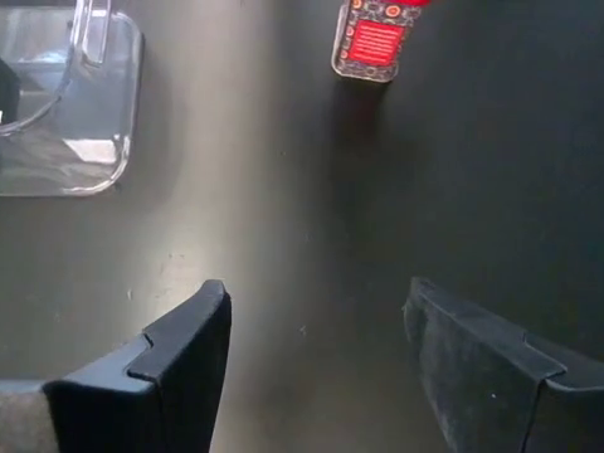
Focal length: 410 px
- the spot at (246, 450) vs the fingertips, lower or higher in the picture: Lower.
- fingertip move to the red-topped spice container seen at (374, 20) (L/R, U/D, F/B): 4.6 centimetres to the right, 9.1 centimetres up, 17.6 centimetres forward.
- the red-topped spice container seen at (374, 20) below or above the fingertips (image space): Above.
